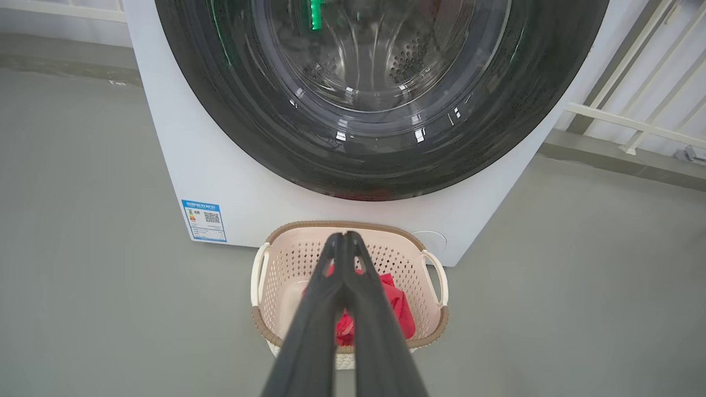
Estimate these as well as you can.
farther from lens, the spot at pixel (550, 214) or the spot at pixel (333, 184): spot at pixel (550, 214)
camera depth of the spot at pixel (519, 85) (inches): 12.1
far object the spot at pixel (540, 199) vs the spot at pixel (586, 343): spot at pixel (540, 199)
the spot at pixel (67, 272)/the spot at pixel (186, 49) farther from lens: spot at pixel (67, 272)
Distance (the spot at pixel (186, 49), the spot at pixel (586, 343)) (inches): 31.1
